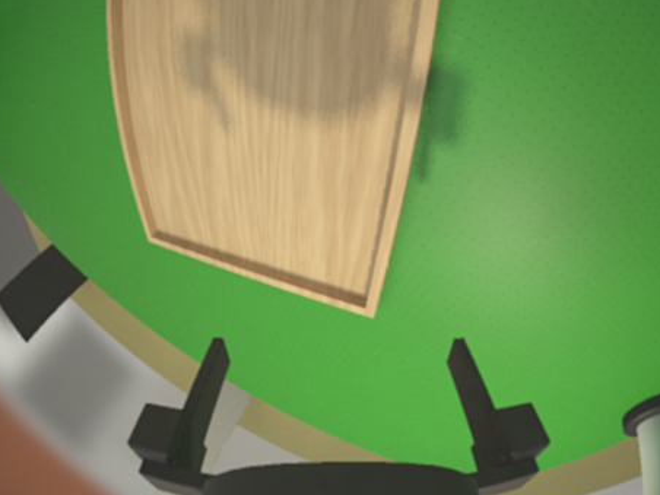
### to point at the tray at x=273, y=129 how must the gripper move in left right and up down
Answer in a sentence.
Aiming the tool tip at the tray without moving forward requires 0.043 metres left and 0.085 metres up.

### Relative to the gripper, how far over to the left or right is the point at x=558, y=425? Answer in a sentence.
Measured sideways from the fingers, the position of the point at x=558, y=425 is 0.288 metres right.

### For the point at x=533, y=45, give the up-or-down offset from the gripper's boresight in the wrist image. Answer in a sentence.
In the wrist camera image, the vertical offset of the point at x=533, y=45 from the gripper's pointing line is 0.143 metres up.

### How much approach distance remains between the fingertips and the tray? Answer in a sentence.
Measured along the approach axis, the fingertips are short of the tray by 0.113 metres.

